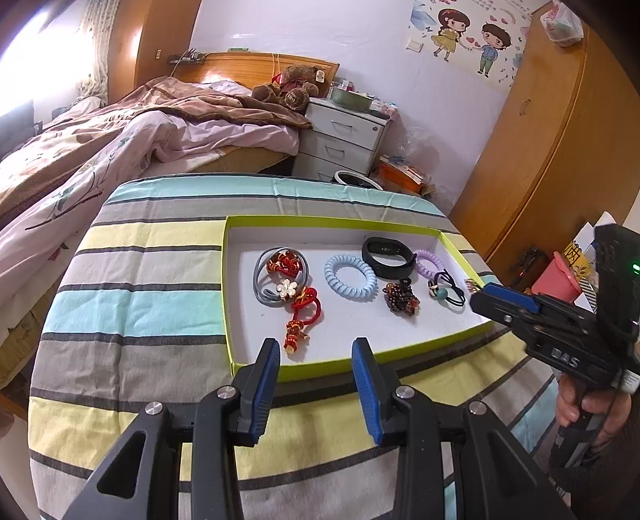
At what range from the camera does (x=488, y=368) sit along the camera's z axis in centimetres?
20.2

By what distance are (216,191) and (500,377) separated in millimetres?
417

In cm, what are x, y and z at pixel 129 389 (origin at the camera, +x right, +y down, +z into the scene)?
(-12.5, 8.1, 11.0)

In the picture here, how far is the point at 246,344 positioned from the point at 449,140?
5.477 ft

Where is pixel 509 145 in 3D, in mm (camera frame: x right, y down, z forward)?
(933, -592, 868)

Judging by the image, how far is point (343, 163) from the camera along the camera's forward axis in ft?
3.949

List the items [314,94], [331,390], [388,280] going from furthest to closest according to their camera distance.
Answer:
[314,94], [388,280], [331,390]

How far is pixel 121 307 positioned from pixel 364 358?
0.185 meters

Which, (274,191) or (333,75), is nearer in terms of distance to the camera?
(274,191)

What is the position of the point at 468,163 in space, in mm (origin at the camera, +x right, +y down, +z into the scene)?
(971, -659, 1340)

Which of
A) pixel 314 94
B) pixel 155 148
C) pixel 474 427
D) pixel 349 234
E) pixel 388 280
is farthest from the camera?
pixel 314 94

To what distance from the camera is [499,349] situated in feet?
0.742

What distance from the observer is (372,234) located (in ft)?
0.948

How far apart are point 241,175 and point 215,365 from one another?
285 millimetres

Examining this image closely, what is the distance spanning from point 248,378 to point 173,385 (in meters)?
0.088

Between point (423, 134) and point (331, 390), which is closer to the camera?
point (331, 390)

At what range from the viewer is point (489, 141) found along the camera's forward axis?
3.782 feet

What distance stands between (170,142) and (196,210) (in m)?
0.502

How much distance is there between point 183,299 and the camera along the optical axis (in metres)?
0.178

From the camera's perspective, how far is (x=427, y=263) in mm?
307

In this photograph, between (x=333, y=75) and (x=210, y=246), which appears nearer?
(x=210, y=246)

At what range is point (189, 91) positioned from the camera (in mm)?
1187

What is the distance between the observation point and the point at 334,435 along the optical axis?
0.432 ft
